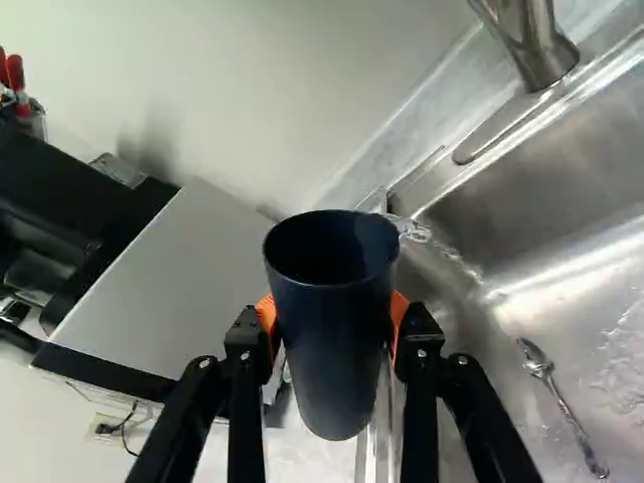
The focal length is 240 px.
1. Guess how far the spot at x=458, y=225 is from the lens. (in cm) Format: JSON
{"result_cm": 36.8}
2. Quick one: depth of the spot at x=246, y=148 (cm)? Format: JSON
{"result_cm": 50.3}
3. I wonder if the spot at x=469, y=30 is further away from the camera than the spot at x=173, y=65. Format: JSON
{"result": false}
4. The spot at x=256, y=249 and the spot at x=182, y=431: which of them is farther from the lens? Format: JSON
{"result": "spot at x=256, y=249"}
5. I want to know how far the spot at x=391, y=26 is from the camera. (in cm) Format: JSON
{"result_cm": 33.4}
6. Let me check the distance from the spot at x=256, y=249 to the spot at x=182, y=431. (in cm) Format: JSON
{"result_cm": 40.8}
